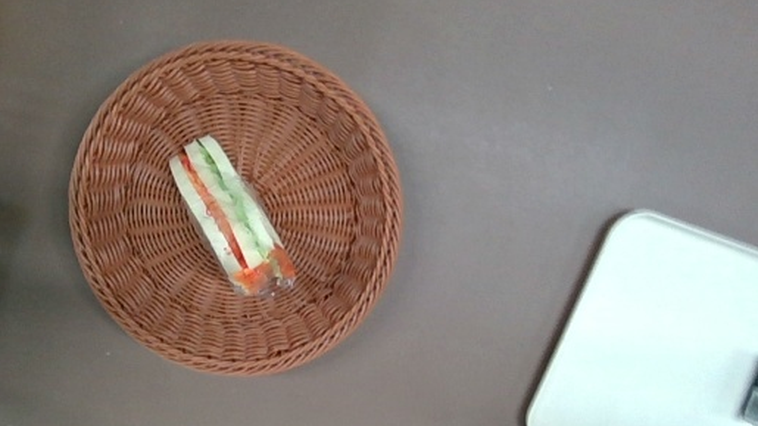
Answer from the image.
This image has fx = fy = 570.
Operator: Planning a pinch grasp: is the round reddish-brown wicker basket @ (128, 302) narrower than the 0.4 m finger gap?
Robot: Yes.
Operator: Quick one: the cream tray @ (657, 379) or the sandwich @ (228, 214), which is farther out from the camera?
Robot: cream tray
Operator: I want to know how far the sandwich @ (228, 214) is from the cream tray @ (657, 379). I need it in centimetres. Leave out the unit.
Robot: 48.9
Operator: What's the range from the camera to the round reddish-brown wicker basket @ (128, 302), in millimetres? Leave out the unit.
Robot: 535
